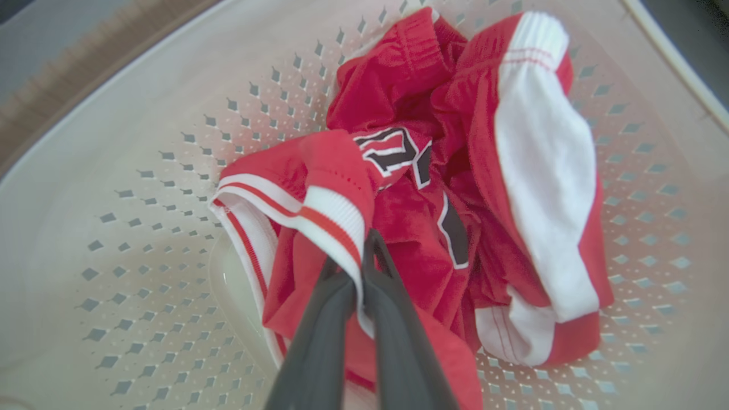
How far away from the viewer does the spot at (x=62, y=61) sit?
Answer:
Approx. 7.1 cm.
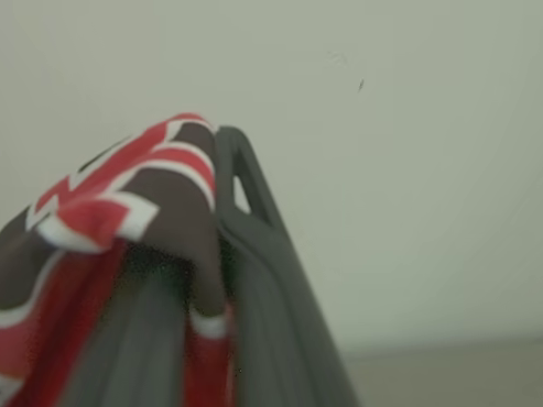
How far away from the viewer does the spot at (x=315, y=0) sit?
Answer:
Approx. 32.6 cm.
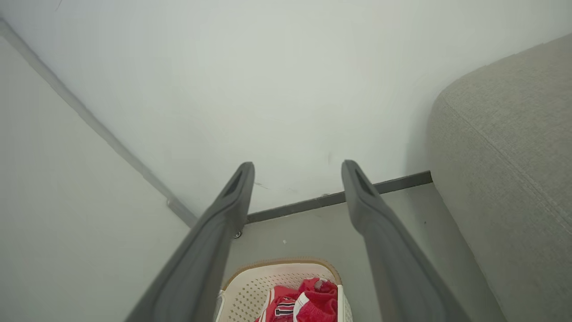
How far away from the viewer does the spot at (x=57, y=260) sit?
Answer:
Approx. 49.9 cm.
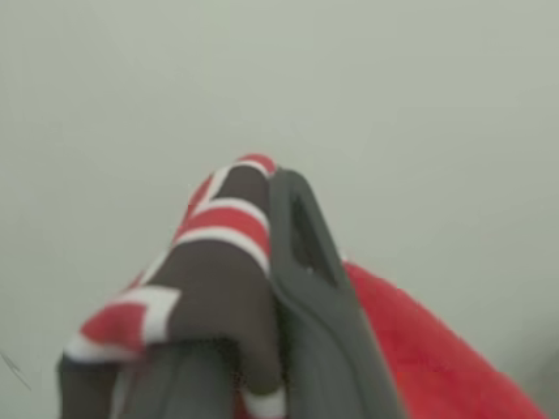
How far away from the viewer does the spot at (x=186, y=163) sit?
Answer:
Approx. 56.7 cm.
